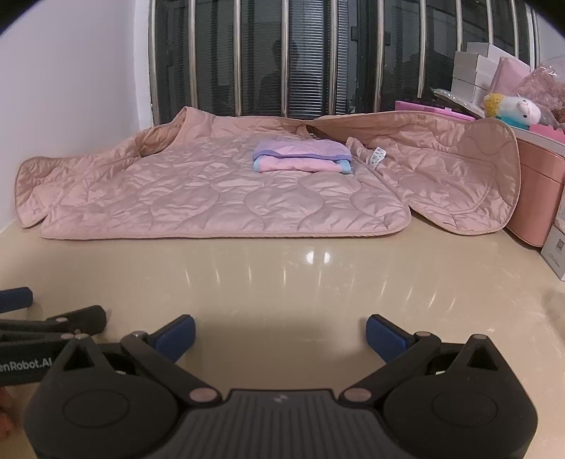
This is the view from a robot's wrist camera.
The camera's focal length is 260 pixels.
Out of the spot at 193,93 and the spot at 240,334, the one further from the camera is the spot at 193,93.
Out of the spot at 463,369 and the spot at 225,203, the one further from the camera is the spot at 225,203.
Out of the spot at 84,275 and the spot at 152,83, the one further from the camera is the spot at 152,83.
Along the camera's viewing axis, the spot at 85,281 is 19 cm out.
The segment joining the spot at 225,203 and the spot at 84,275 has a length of 17 cm.
